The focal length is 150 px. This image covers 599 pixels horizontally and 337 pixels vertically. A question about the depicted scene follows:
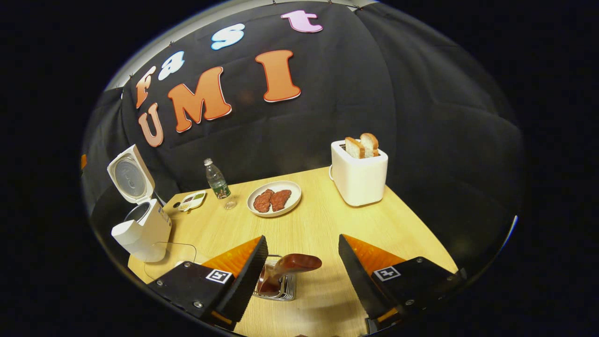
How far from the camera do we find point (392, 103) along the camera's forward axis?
585 millimetres

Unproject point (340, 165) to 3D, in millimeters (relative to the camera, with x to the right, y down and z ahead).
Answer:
(116, -20, 421)

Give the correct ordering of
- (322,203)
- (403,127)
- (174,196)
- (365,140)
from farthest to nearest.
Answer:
(174,196) → (403,127) → (322,203) → (365,140)

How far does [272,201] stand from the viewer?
509mm

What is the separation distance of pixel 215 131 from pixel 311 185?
54.4 centimetres

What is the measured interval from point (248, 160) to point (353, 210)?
21.58 inches

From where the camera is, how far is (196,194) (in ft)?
2.222

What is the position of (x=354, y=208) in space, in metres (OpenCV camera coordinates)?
(0.159, 0.124, 0.417)

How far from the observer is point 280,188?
1.938 ft

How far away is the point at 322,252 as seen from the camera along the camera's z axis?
0.966 ft

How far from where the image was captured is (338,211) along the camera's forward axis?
420 millimetres

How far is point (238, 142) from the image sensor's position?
0.662m

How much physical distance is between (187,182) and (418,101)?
1342mm

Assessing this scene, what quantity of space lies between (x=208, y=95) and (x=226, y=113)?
15.7 centimetres

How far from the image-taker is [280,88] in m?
0.556

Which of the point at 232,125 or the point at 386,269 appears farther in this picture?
the point at 232,125

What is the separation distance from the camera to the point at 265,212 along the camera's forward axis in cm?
46.9

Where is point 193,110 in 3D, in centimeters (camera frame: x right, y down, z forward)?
(-54.1, -34.9, 54.6)

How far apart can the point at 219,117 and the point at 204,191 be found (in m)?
0.448

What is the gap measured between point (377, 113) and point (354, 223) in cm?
59.2

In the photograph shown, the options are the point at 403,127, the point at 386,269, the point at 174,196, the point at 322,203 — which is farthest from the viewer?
the point at 174,196

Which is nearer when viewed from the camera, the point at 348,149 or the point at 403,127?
the point at 348,149

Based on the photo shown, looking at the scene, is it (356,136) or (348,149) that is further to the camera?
(356,136)
